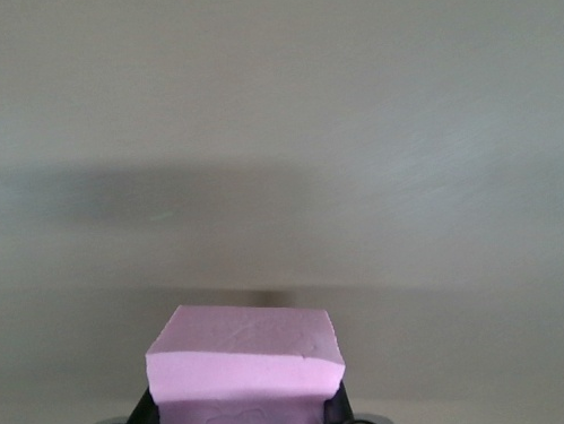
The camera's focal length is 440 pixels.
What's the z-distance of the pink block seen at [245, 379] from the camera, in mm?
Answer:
122mm
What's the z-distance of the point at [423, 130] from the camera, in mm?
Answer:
223mm
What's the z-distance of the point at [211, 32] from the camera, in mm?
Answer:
221mm
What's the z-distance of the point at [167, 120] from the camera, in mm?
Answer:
224mm
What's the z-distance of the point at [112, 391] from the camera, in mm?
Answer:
233mm
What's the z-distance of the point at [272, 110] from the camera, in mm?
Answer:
223mm
